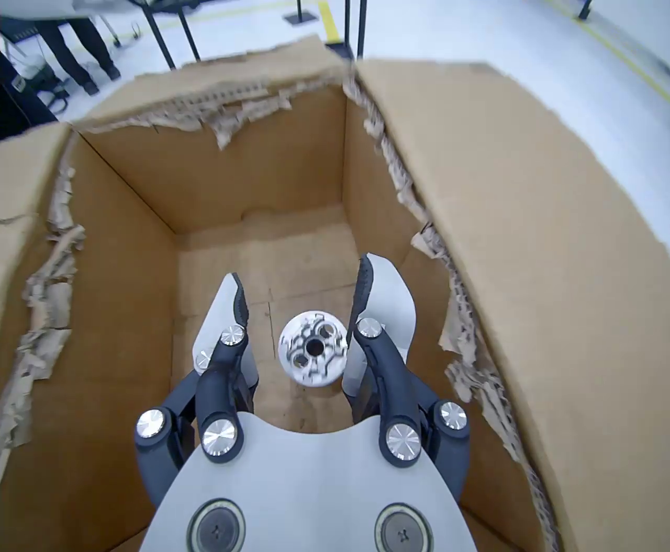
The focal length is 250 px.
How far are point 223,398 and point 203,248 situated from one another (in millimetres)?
270

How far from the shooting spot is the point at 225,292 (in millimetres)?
110

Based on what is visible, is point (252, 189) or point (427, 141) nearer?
point (427, 141)

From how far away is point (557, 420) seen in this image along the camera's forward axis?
0.083 m

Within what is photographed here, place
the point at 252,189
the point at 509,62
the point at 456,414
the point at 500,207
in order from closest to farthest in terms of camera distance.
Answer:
1. the point at 456,414
2. the point at 500,207
3. the point at 252,189
4. the point at 509,62

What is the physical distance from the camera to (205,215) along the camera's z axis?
11.80 inches

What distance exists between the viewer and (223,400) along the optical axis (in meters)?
0.074

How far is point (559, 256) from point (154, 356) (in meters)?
0.301

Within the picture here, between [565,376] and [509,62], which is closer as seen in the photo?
[565,376]

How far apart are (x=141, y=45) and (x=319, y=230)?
2.927 metres

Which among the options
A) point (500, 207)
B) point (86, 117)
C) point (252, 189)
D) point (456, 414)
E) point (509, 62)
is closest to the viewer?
point (456, 414)

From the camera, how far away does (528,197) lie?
0.124 meters

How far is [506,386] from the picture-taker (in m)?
0.092

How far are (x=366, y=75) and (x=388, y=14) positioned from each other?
8.897 ft

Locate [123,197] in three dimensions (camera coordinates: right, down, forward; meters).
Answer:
(-0.176, -0.070, 0.233)

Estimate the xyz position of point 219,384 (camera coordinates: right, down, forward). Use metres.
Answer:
(-0.029, 0.034, 0.078)

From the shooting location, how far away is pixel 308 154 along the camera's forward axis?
249 mm

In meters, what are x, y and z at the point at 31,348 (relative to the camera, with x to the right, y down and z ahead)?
(-0.151, 0.040, 0.130)

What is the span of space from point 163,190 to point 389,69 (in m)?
0.235

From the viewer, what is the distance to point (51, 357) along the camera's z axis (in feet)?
0.457

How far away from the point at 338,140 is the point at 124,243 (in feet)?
0.706

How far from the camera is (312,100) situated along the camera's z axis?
202mm

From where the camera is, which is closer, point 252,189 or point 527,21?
point 252,189
